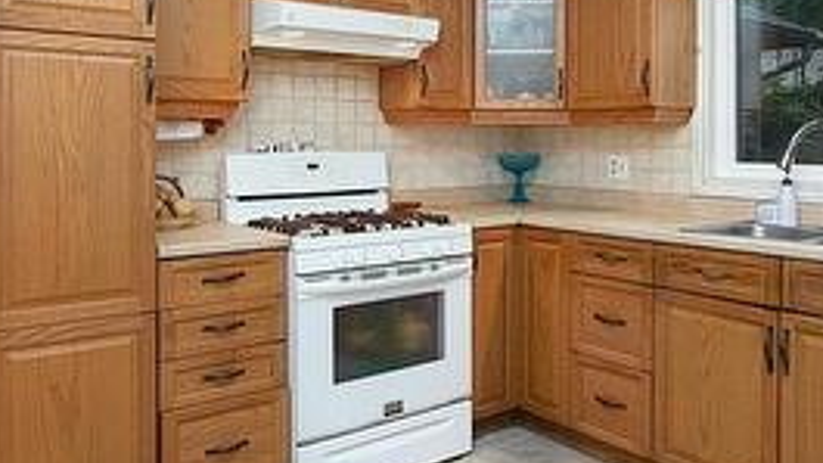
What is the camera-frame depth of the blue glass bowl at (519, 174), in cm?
380.6
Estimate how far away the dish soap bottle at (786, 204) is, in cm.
273.2
